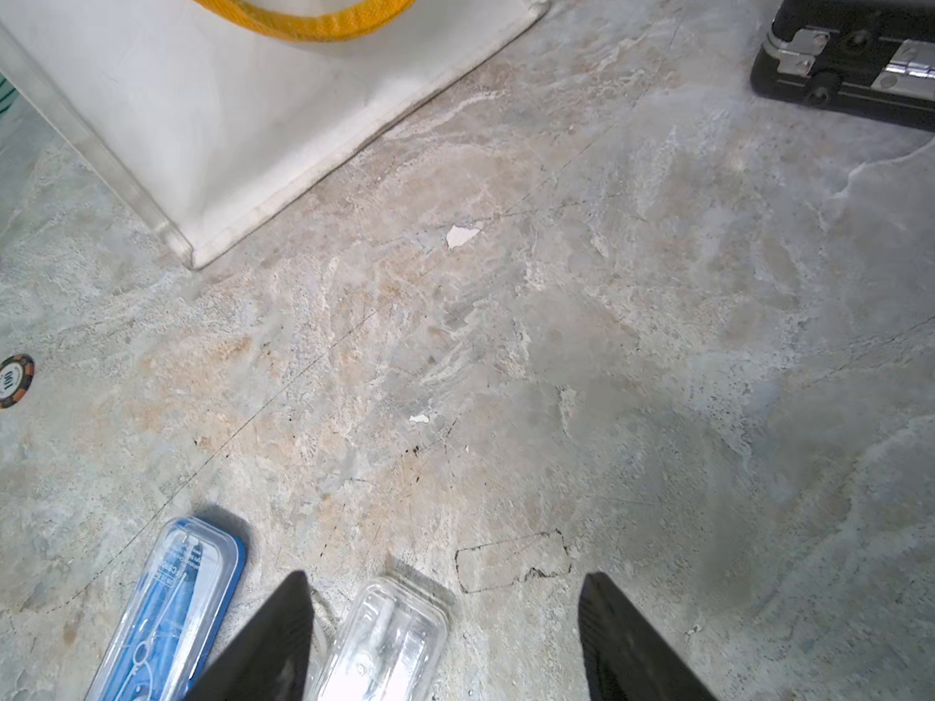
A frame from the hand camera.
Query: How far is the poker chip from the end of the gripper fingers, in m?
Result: 0.402 m
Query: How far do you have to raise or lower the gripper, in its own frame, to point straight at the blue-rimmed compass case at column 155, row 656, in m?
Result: down: 0.134 m
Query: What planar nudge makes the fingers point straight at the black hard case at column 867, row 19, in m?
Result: right: 0.195 m and up: 0.132 m
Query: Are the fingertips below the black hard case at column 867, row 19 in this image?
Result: yes
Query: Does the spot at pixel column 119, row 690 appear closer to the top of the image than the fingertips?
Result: no
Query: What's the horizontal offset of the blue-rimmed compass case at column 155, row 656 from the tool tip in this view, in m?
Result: left: 0.145 m
